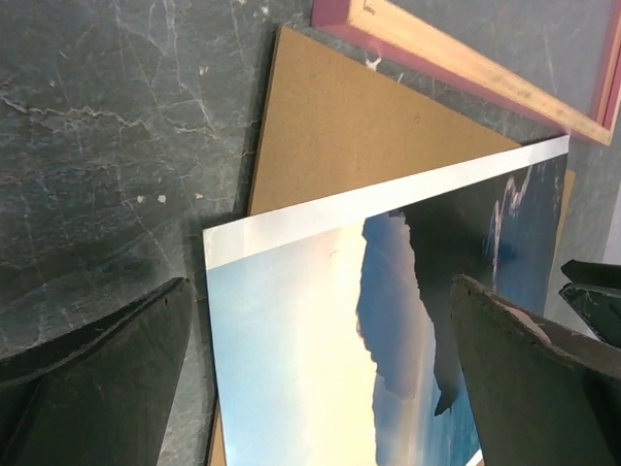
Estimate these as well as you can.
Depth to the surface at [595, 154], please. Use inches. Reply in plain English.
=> From the lens, the surface at [595, 154] is about 20.0 in away.
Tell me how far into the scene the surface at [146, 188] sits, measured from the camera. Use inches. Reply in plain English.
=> The range from the camera to the surface at [146, 188] is 5.7 in.
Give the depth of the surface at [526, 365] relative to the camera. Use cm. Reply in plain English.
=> From the lens, the surface at [526, 365] is about 9.2 cm away.
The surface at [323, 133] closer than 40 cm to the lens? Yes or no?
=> yes
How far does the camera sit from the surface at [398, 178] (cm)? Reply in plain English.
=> From the lens, the surface at [398, 178] is about 23.2 cm away.
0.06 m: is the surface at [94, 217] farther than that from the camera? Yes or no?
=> yes
